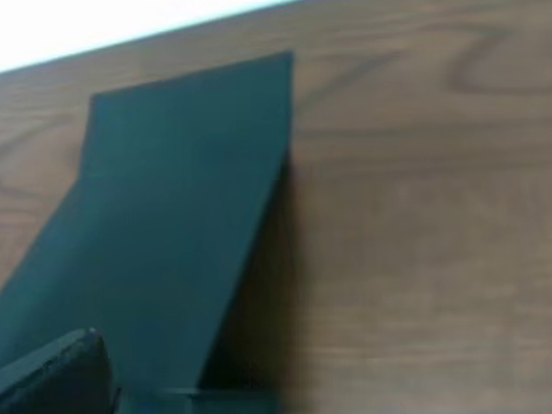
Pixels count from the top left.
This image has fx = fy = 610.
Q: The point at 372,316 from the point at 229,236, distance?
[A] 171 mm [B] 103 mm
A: [B] 103 mm
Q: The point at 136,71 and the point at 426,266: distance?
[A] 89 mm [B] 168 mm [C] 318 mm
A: [C] 318 mm
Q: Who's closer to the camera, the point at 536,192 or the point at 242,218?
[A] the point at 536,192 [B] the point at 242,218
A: [A] the point at 536,192
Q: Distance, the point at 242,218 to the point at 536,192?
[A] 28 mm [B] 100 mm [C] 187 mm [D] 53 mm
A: [C] 187 mm
